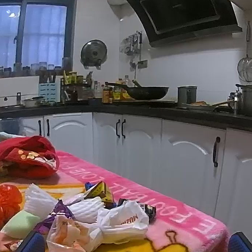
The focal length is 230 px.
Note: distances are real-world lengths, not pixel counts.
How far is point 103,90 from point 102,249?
2.12 m

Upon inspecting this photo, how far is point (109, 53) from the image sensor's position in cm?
246.1

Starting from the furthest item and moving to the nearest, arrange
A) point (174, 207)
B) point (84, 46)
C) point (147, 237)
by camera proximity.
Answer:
point (84, 46) → point (174, 207) → point (147, 237)

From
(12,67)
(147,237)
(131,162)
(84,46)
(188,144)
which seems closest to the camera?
(147,237)

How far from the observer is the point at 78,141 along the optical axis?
178.8 cm

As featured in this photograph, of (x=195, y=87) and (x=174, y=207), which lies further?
(x=195, y=87)

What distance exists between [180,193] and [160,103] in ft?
2.24

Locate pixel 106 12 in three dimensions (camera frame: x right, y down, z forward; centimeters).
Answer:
(-24.0, -136.0, 241.3)

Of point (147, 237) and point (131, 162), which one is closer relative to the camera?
point (147, 237)

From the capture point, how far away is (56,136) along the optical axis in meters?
1.69

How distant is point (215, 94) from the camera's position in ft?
4.83

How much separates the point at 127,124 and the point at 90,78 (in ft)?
3.53

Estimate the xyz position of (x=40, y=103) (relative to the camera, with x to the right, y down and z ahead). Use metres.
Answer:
(-0.784, -0.232, 1.991)

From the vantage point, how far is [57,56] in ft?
7.58

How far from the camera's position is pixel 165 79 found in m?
1.90

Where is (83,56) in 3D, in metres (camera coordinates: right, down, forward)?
(-0.453, -0.759, 2.303)

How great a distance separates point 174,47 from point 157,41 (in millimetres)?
151

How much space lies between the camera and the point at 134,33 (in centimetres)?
228.3

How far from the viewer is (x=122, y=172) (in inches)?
60.24

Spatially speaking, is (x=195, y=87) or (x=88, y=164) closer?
(x=88, y=164)

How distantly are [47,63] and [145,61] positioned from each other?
1.02 m

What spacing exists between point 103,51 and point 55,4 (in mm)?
829

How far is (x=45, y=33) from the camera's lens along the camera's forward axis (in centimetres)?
223.2
